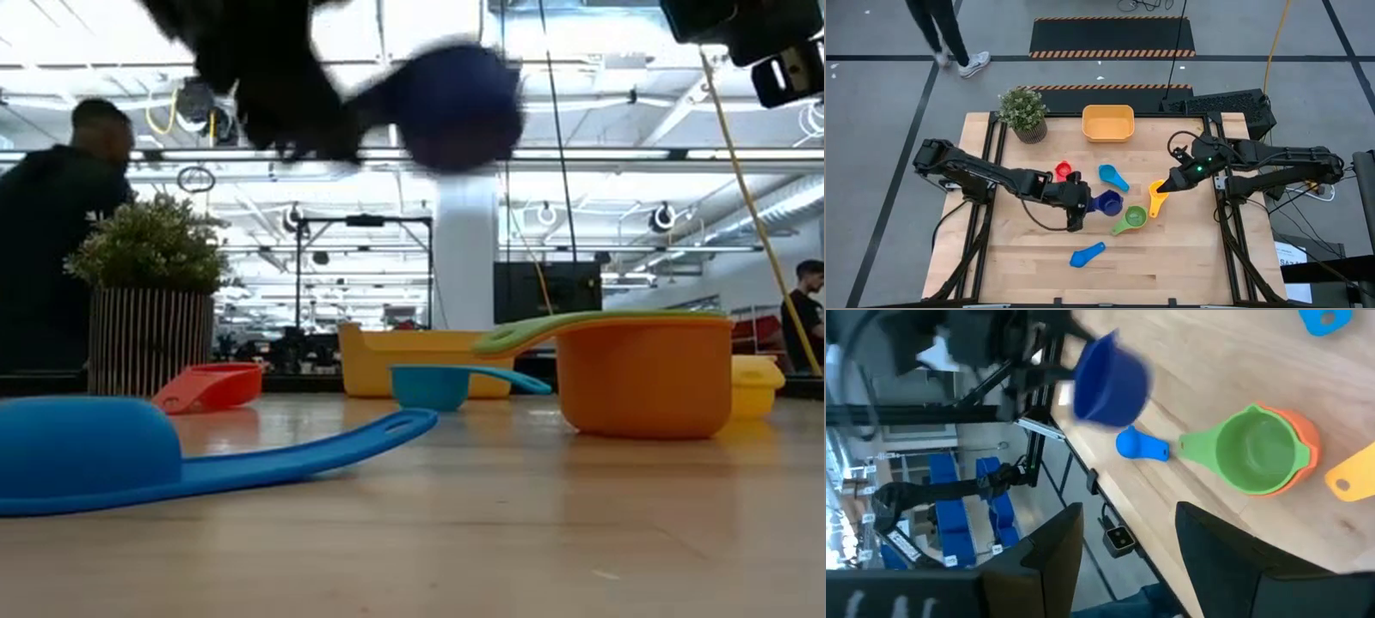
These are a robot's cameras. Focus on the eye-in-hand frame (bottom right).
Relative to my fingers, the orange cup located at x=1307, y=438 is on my right.
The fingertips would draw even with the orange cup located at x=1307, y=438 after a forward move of 12.2 cm.
